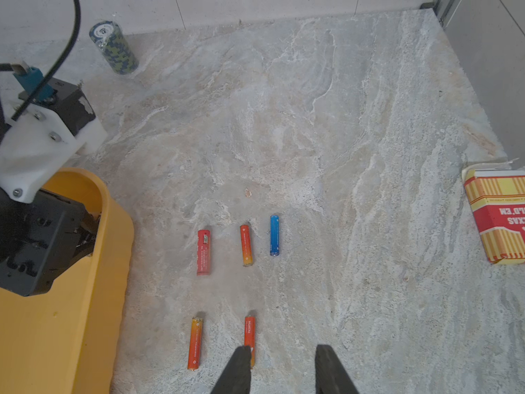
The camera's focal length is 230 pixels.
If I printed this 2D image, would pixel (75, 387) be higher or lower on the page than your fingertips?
lower

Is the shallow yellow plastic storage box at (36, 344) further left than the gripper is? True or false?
true

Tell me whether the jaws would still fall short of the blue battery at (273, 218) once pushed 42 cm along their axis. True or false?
false

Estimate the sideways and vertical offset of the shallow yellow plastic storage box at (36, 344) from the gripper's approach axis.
left: 25.0 cm, down: 12.1 cm

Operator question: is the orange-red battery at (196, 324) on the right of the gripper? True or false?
false

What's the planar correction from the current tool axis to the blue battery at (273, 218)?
left: 1.3 cm, down: 3.2 cm

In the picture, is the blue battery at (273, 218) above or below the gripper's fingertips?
above

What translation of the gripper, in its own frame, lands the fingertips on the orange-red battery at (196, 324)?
left: 8.7 cm, down: 10.3 cm, forward: 10.5 cm

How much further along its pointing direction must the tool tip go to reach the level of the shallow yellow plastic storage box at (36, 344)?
9.5 cm

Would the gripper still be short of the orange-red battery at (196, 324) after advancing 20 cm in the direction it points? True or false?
false

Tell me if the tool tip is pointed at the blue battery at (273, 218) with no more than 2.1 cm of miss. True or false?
false

